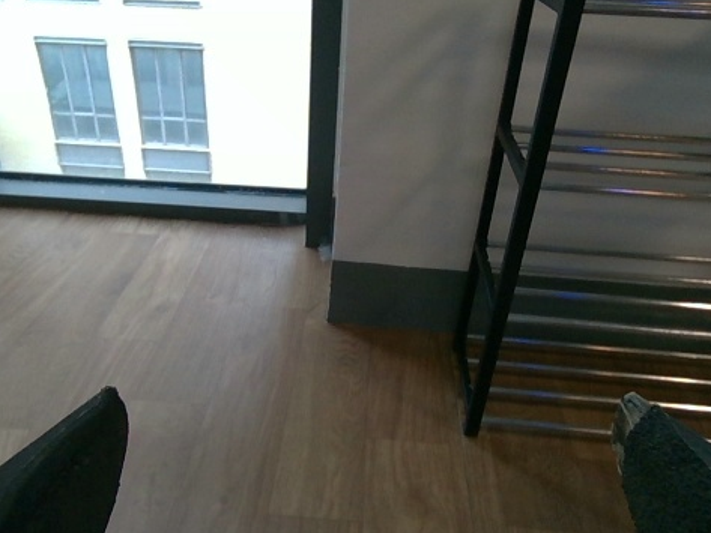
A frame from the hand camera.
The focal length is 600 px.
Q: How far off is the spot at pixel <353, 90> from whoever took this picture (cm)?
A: It's 75.7 cm away.
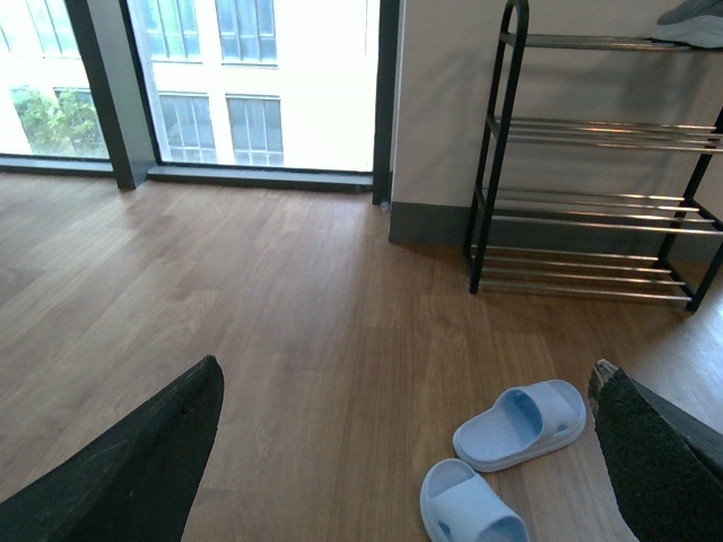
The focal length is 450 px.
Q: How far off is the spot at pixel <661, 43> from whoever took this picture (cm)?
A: It's 84.7 cm away.
